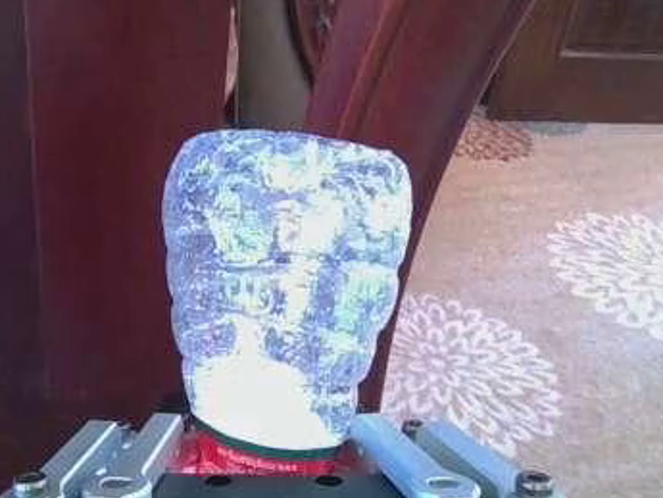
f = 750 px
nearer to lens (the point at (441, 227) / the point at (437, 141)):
the point at (437, 141)
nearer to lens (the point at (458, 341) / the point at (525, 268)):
the point at (458, 341)
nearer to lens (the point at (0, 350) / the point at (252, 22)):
the point at (0, 350)
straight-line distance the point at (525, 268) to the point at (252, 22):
62.4 centimeters
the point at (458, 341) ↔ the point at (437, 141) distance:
78.3 centimeters
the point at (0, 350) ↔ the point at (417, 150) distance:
56.6 centimeters
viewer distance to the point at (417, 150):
36.9 centimeters
